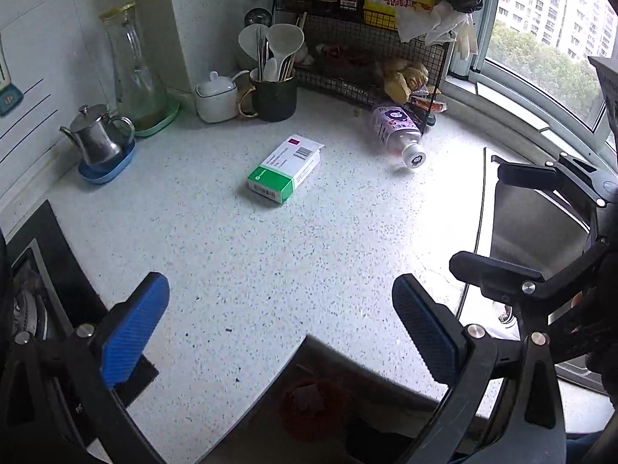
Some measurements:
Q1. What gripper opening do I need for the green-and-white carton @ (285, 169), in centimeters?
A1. 6.4

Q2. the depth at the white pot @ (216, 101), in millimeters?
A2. 447

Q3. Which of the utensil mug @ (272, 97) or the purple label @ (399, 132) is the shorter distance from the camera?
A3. purple label

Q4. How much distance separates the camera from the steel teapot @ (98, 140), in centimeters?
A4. 37.2

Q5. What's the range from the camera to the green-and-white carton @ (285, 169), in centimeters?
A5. 36.4

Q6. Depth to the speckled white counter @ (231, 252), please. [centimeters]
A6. 31.5

